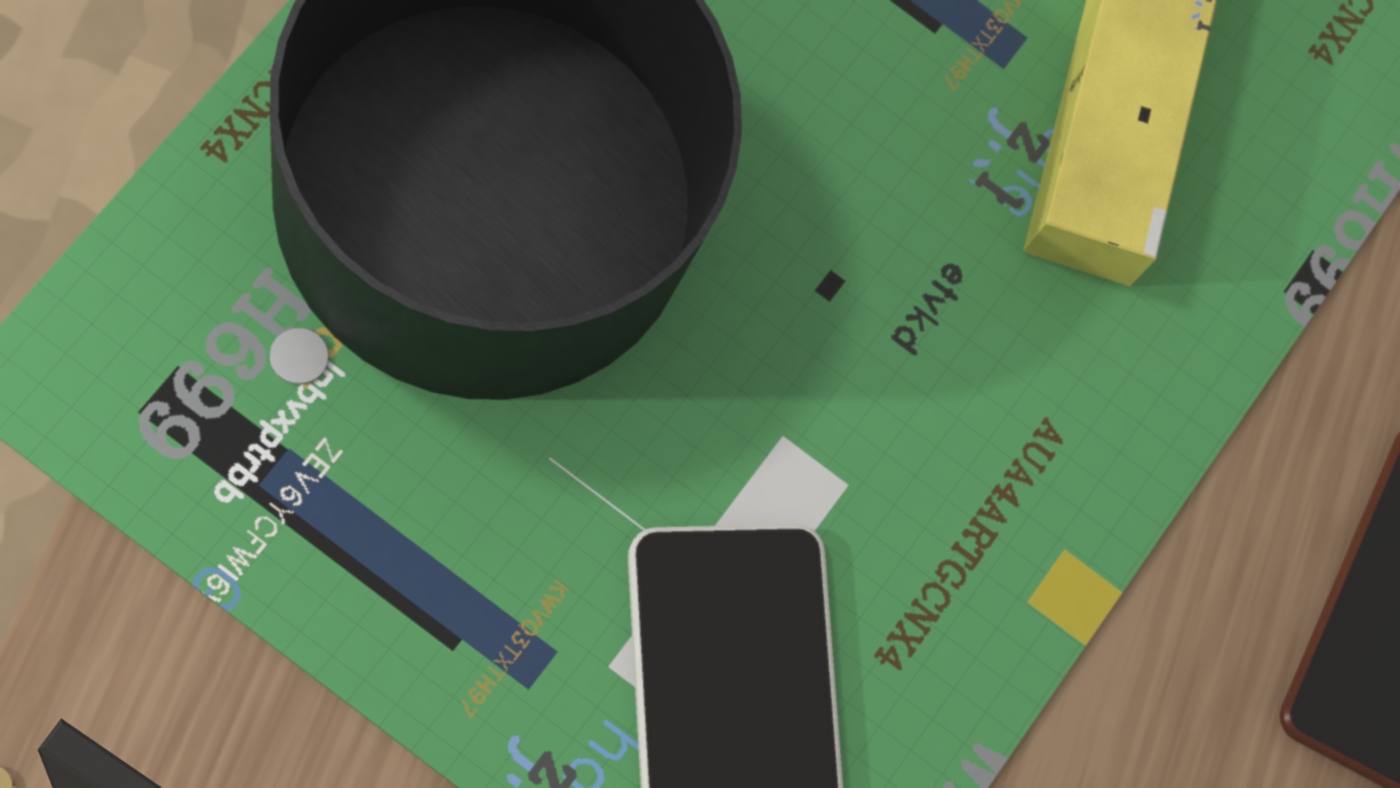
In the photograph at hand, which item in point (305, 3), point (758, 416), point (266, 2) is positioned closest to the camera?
point (305, 3)

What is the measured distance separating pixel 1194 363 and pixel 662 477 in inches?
8.76

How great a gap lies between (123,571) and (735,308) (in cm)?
25.5

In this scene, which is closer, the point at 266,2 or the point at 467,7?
the point at 467,7

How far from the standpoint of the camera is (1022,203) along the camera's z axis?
1.128m

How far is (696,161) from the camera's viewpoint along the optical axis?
3.552 ft

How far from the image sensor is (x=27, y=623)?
1019 millimetres

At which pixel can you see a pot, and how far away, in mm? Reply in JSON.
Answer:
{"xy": [497, 178], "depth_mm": 1090}

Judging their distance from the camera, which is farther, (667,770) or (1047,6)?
(1047,6)

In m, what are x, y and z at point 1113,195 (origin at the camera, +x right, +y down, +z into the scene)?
(0.162, -0.078, 1.097)

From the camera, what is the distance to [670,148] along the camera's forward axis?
110.6 centimetres

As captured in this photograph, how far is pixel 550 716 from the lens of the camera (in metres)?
1.038

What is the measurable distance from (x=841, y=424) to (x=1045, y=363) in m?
0.088

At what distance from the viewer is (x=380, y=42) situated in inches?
43.26

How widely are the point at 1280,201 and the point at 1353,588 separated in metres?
0.164

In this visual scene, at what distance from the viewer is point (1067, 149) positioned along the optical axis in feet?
3.608

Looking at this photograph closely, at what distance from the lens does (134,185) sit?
1070 mm

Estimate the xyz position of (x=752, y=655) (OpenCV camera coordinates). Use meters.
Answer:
(0.020, 0.098, 1.048)
